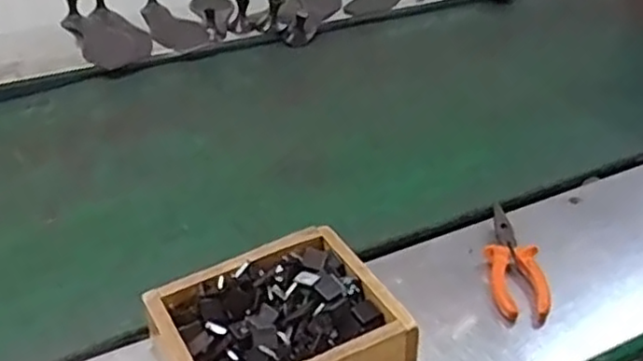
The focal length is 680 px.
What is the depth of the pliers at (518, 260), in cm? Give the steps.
Edges: (500, 204), (536, 322)
Physical span across the line of sight: about 12.3 cm
Span in the image = sqrt((536 - 500)^2 + (322 - 204)^2) = 123 px
Distance from the camera = focal length * physical span / span in the image = 680 * 12.3 / 123 = 68.0 cm
